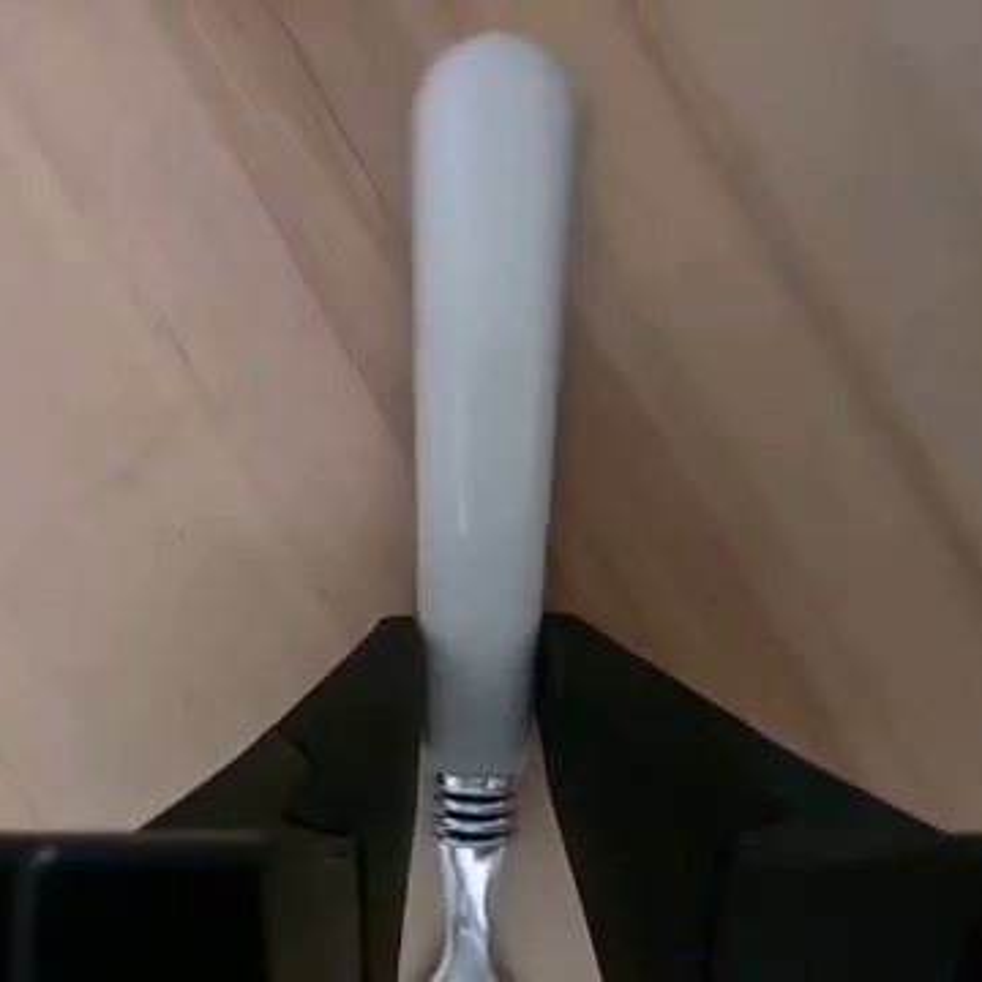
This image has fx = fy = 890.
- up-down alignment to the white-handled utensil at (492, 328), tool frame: Up: 40 mm.
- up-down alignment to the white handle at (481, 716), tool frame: Down: 2 mm.
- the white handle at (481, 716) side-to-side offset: Left: 2 mm.
